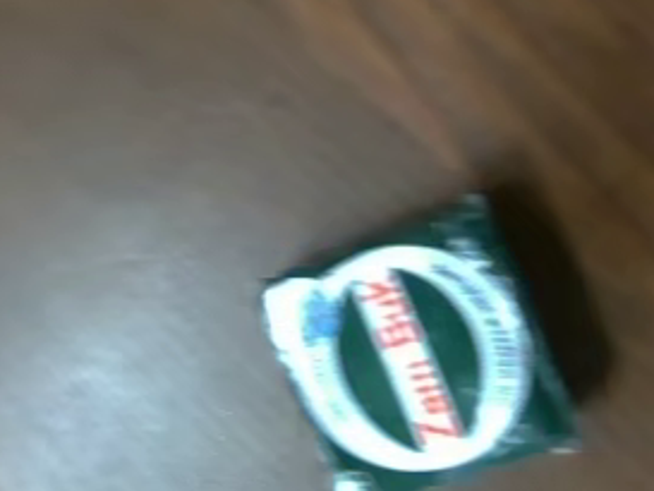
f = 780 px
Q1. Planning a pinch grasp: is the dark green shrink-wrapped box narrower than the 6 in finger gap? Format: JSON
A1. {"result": true}

